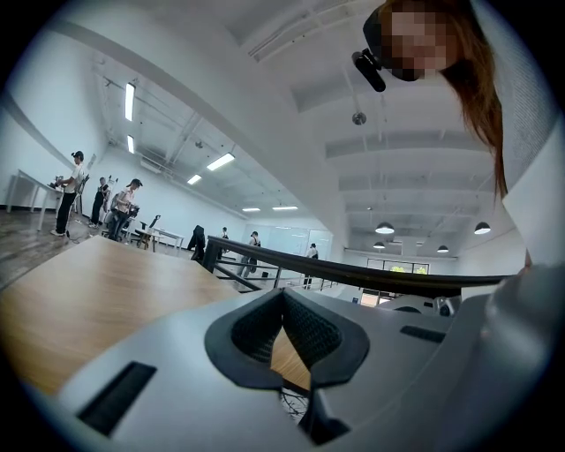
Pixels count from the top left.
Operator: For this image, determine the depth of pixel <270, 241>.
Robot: approx. 20.6 ft
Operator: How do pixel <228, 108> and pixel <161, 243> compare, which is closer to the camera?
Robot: pixel <228, 108>
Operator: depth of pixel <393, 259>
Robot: approx. 17.5 ft
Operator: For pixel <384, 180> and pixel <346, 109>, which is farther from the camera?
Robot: pixel <384, 180>
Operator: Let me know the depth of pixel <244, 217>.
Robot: approx. 22.9 ft
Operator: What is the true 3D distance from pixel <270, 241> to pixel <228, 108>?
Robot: approx. 18.1 ft
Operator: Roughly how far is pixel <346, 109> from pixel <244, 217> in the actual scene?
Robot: approx. 20.5 ft
